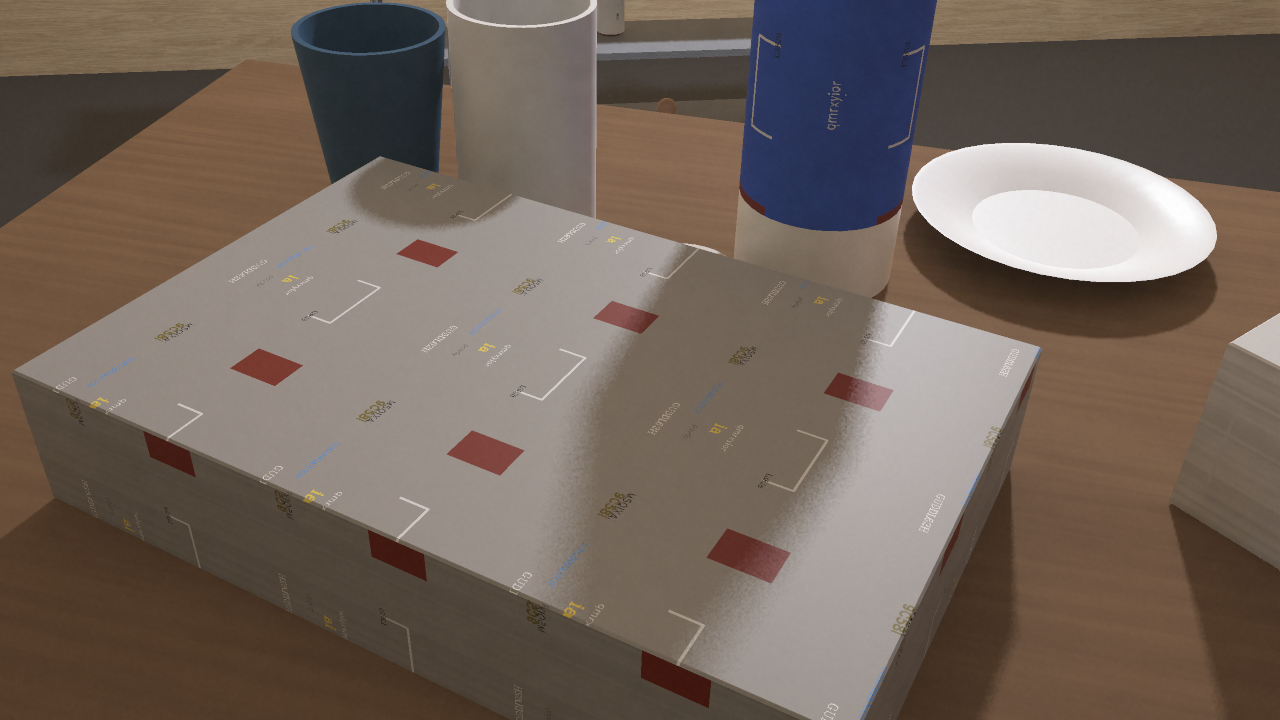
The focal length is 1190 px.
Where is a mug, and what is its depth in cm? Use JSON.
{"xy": [526, 97], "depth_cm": 53.7}
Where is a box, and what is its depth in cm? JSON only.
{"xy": [546, 453], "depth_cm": 37.1}
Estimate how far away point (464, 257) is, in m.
0.468
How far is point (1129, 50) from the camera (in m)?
3.286
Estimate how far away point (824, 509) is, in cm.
35.3
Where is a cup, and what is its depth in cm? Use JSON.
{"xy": [374, 85], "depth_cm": 54.8}
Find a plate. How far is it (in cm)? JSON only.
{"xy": [1064, 212], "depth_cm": 62.5}
